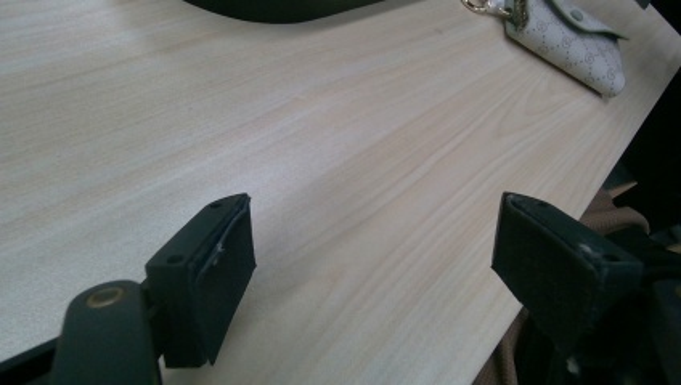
Q: How distant is the surface at x=318, y=40 from the pouch at x=574, y=44?
A: 201 mm
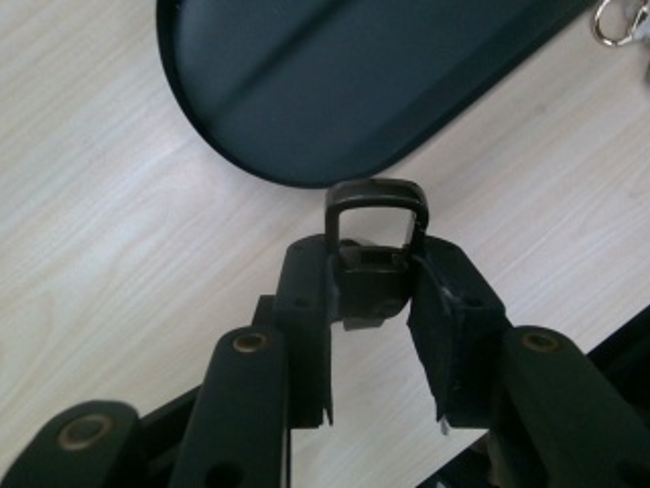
Q: How distant is the surface at x=529, y=19 from the surface at x=59, y=405?
A: 357 mm
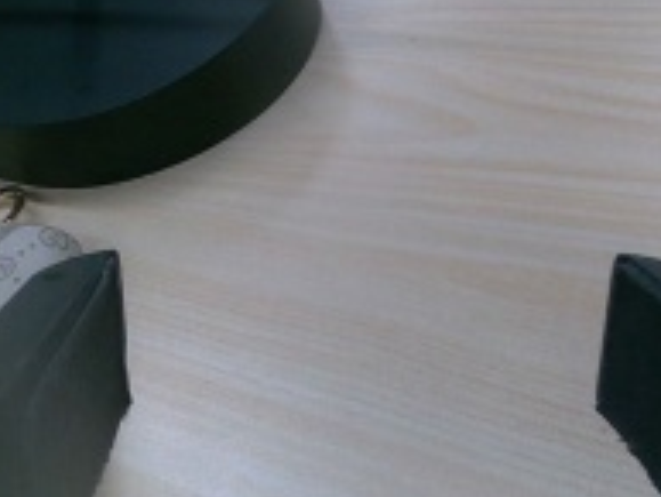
Q: How distant is the surface at x=405, y=145 from the surface at x=392, y=138?
A: 5 mm
